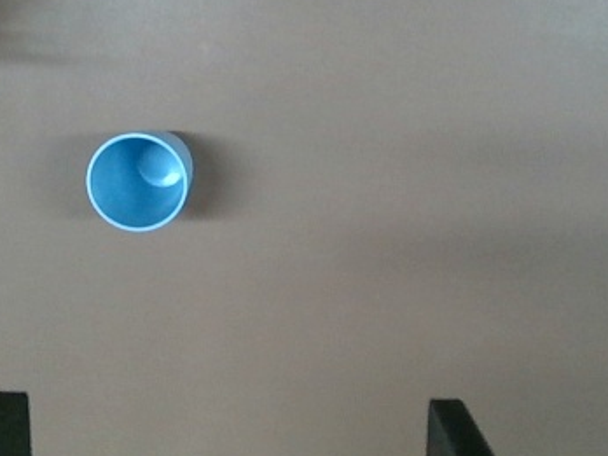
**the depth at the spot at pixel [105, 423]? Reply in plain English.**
The camera is separated from the spot at pixel [105, 423] by 69.4 cm.

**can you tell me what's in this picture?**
a blue cup sits on a plain grayish-brown surface, seen from above, with two dark gripper tips poking in at the bottom edge.

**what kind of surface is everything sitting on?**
a plain grayish-brown surface

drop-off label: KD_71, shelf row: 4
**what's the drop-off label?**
KD_71

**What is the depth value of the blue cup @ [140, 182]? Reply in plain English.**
The blue cup @ [140, 182] lies at roughly 61.7 cm from the camera.

